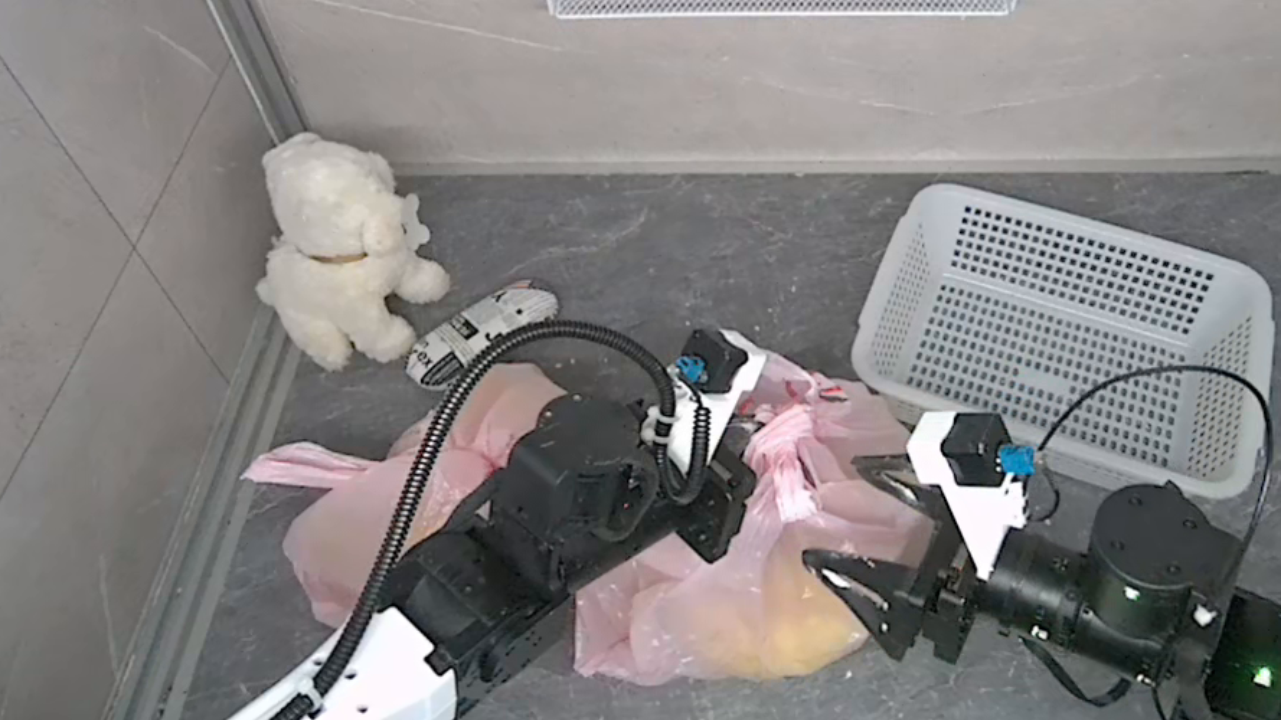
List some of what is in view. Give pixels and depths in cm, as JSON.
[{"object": "white teddy bear", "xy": [342, 270], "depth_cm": 99.7}]
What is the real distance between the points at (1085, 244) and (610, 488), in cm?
63.8
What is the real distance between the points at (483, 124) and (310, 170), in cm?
30.4
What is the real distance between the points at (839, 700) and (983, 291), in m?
0.444
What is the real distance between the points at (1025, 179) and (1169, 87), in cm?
18.7
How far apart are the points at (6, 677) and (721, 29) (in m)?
0.838
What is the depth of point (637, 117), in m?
1.244
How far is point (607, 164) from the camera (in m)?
1.262
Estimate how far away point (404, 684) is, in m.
0.506
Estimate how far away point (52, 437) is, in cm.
82.7
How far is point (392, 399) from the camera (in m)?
1.038
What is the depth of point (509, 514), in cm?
57.3
